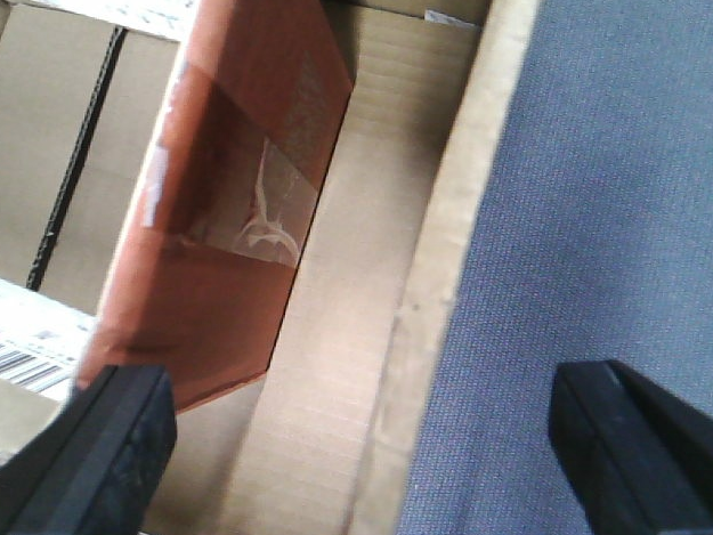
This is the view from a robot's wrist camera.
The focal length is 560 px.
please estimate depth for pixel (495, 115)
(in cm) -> 8
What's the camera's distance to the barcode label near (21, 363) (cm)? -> 18
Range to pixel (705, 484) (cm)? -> 7
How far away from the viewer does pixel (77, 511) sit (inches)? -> 3
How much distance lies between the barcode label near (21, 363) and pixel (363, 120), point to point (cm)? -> 17
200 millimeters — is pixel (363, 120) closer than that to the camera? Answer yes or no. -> no
